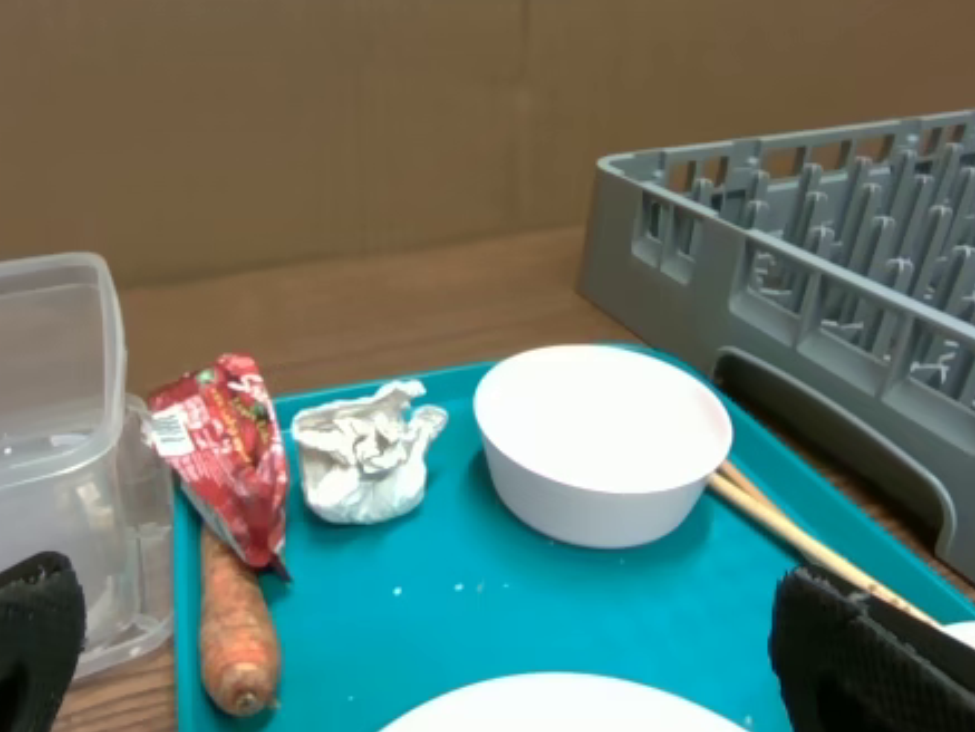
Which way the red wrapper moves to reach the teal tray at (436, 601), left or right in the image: right.
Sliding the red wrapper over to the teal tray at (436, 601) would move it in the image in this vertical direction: down.
